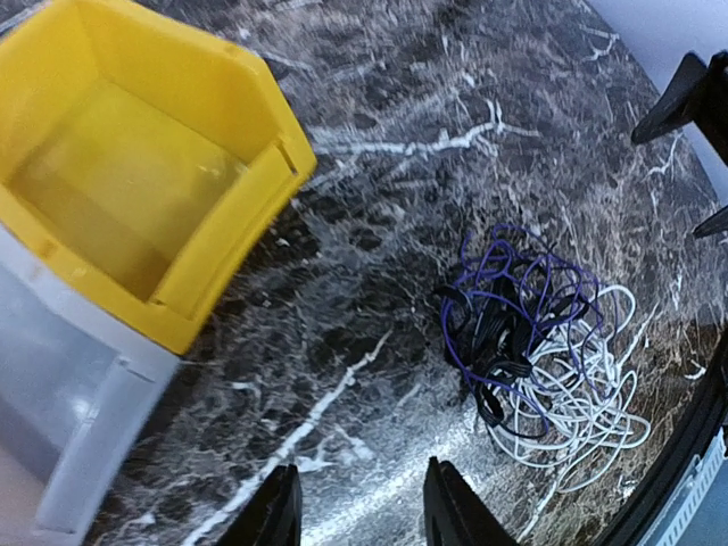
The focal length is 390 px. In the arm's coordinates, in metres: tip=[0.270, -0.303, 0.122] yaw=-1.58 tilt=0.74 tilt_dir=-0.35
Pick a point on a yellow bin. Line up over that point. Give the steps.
Yellow bin: at (155, 148)
Where the gripper would land: (303, 431)
Gap right in the image ~ -0.094 m
Gap up in the image ~ 0.156 m
Image right, in the arm's axes = (cos(yaw), sin(yaw)) = (cos(-1.58), sin(-1.58)) = (-0.009, -1.000)
Image up, in the arm's axes = (-sin(yaw), cos(yaw)) = (1.000, -0.009)
Move = gap right * image right + gap up * image up = -0.094 * (-0.009, -1.000) + 0.156 * (1.000, -0.009) = (0.157, 0.093) m
Goal = tip + move = (0.270, -0.303) + (0.157, 0.093) = (0.427, -0.210) m
Length of the move = sqrt(0.157**2 + 0.093**2) = 0.182 m
Lined up already (within 0.02 m)? 0.182 >= 0.02, so no
